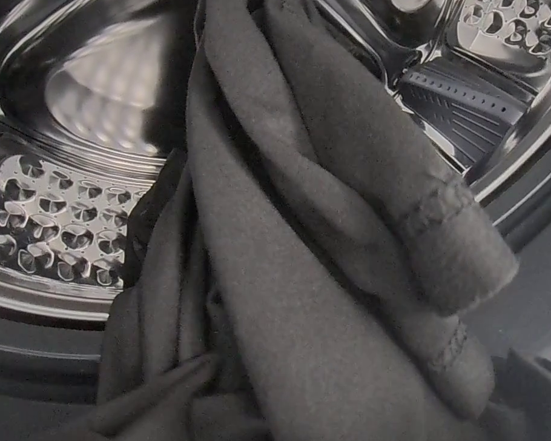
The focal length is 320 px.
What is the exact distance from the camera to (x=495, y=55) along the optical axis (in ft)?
0.69

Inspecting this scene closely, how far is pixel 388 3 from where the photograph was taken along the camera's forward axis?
0.24 m

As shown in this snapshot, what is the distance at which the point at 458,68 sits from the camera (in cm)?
23.2

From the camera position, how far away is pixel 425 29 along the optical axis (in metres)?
0.26

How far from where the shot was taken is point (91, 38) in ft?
0.71

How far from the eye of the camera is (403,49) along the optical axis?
27.0 centimetres

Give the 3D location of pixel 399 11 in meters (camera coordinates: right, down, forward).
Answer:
(0.109, -0.204, 0.250)

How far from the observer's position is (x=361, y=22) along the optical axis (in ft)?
0.81

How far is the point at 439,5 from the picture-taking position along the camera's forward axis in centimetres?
24.7

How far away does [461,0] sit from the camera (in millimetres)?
230
